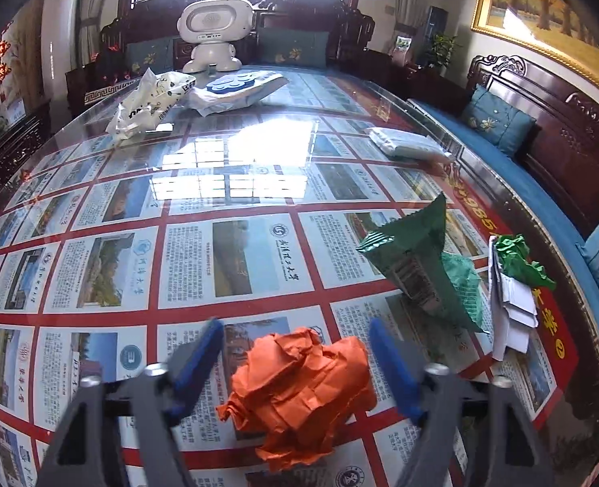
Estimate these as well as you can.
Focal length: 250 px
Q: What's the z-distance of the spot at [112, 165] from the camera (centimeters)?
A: Approximately 22.2 cm.
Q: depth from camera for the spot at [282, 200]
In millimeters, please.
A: It's roughly 208 mm from the lens.
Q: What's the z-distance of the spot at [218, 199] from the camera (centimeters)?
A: 19.8 cm.
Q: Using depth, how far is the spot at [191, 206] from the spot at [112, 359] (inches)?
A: 5.2 in
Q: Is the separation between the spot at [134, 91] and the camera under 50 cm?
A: Yes.
